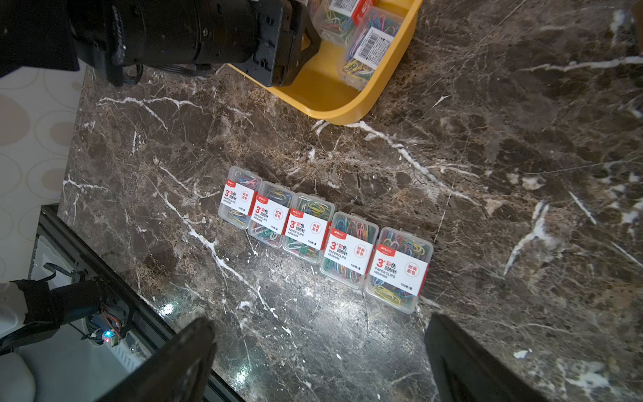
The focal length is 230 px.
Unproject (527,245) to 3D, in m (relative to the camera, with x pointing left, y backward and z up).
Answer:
(-0.190, -0.206, -0.039)

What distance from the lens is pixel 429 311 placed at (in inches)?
9.27

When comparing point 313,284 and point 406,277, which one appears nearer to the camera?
point 406,277

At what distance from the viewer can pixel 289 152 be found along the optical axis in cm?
29.9

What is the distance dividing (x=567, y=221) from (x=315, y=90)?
0.277m

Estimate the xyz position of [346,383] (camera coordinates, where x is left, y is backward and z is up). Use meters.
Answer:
(-0.031, -0.269, -0.205)

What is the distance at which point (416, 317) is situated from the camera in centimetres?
24.0

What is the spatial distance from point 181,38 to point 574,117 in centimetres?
31.9

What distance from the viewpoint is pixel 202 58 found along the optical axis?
17.2 cm

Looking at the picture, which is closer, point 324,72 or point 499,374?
point 499,374

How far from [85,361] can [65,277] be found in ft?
0.559

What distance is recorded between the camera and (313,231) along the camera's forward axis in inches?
10.15

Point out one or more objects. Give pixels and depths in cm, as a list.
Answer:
- tub [348,111]: 20.0 cm

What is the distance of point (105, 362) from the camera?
448 mm

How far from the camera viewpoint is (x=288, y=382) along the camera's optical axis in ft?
0.980

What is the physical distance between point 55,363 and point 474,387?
0.861 meters

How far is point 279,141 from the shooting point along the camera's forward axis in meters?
0.305

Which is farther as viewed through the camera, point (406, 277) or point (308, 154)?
point (308, 154)
